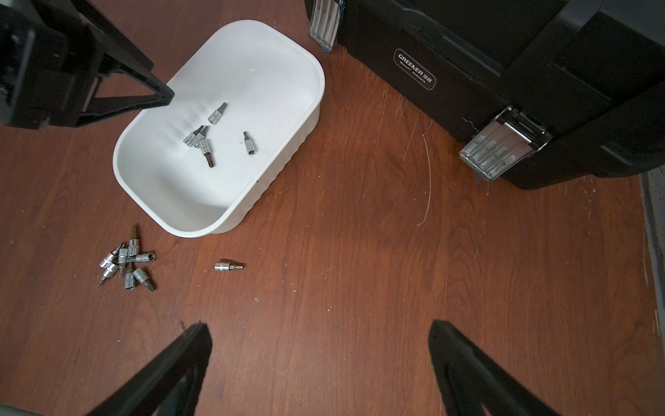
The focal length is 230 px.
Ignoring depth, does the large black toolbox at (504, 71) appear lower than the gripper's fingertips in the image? no
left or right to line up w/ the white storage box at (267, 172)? left
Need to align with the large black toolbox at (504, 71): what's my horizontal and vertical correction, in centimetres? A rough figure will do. 15 right and 9 up
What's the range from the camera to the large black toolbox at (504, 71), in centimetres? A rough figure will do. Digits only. 19
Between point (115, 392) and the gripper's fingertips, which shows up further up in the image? the gripper's fingertips
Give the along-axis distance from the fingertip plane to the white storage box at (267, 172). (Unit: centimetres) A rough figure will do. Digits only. 18
